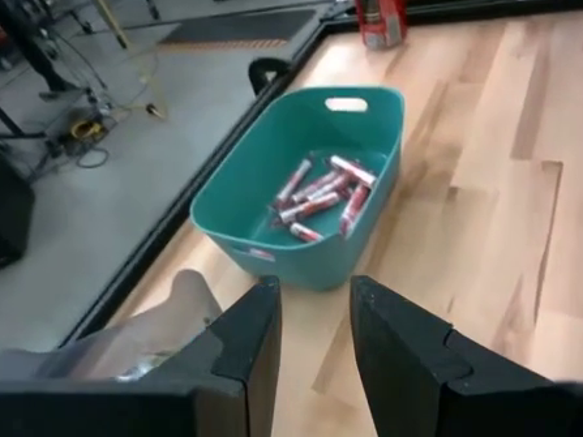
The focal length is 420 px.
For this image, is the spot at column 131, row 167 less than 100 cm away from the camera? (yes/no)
no
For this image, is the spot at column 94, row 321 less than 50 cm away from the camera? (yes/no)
yes
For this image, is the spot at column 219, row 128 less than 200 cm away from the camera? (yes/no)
no
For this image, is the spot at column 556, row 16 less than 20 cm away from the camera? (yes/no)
no
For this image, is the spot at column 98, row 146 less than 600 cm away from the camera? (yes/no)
yes
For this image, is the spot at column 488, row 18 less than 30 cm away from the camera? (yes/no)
no
